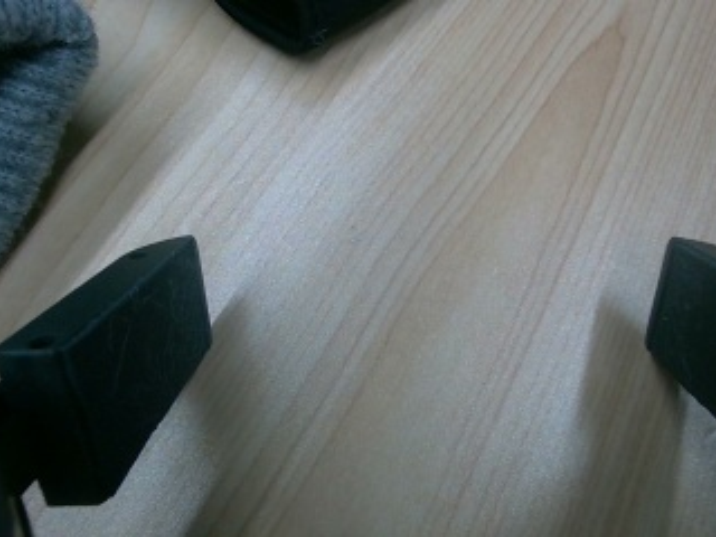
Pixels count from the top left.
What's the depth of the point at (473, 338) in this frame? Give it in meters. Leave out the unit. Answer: 0.096
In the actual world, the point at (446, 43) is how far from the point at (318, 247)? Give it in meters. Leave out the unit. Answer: 0.068
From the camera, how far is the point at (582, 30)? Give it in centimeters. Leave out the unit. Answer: 12.8
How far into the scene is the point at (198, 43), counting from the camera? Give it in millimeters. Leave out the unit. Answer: 133
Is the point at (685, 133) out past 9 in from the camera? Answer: no
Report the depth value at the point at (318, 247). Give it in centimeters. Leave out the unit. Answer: 10.7
